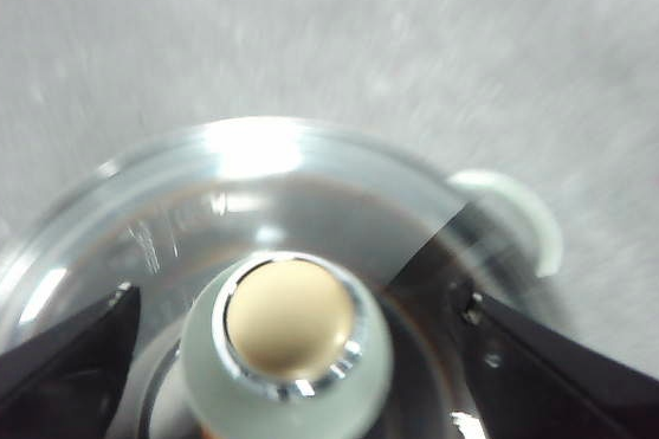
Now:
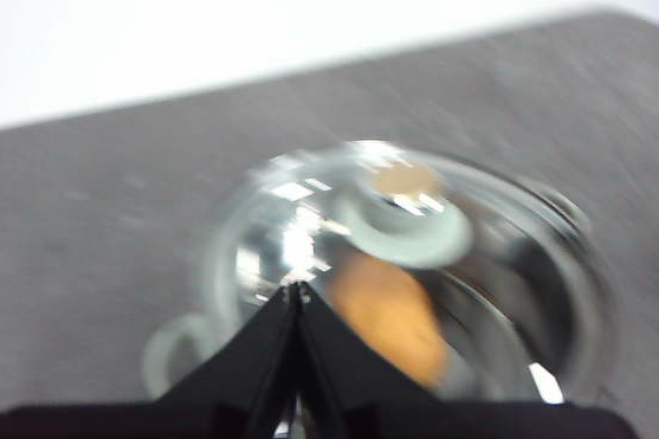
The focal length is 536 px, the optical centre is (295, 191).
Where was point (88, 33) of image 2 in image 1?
out of view
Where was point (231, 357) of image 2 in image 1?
on the gripper
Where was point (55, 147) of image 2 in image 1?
out of view
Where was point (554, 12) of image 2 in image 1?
out of view
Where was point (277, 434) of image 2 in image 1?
on the gripper
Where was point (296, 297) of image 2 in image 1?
on the gripper
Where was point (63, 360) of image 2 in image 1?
out of view
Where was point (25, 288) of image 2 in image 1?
out of view
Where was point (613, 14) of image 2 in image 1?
out of view
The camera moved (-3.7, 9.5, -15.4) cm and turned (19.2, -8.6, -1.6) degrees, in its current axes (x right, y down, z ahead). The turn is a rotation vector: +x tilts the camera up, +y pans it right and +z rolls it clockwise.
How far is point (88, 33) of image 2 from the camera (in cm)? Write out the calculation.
Match in image 1: out of view, so can't triangulate
Depth ~ 70.7 cm
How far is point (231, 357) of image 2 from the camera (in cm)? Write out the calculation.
Match in image 1: it moves with the camera, so can't triangulate
Depth ~ 9.2 cm
